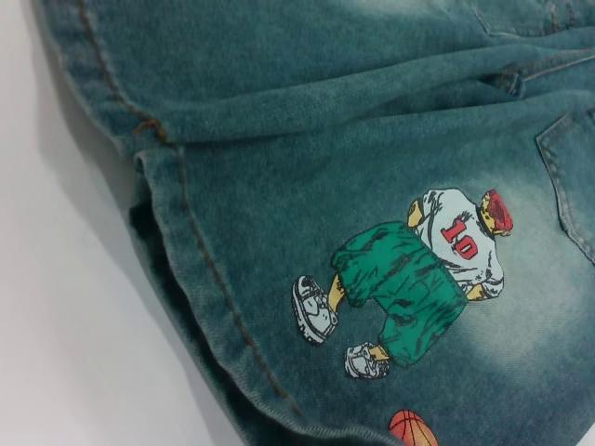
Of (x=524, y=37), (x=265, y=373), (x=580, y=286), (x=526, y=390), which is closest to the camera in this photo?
(x=265, y=373)

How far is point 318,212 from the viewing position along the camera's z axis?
0.226 metres

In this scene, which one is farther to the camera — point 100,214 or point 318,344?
point 318,344

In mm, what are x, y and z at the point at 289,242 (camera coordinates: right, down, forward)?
(-1, 6, 212)

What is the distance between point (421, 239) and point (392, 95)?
66mm

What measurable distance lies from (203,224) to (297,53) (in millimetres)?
103

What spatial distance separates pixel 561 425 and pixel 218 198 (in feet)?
0.670

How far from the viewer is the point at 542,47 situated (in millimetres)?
351

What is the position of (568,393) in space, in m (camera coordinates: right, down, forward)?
(0.139, 0.084, 0.287)

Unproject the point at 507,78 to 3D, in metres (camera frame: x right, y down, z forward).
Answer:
(0.119, -0.082, 0.315)

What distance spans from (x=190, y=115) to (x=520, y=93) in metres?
0.209

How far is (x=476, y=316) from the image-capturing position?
0.867 feet

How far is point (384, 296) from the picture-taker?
0.767ft

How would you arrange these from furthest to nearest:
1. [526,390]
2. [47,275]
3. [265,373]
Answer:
1. [526,390]
2. [265,373]
3. [47,275]

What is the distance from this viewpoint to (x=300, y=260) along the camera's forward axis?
214mm

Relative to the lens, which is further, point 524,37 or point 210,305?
point 524,37

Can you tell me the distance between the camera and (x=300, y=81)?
24.6cm

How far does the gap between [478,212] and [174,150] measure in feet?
0.578

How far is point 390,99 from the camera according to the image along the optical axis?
0.819 feet

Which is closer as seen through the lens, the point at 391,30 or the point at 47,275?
the point at 47,275

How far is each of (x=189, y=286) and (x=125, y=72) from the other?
7.6 centimetres

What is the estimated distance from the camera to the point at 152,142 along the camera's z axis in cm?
17.7

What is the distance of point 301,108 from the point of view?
21.1cm
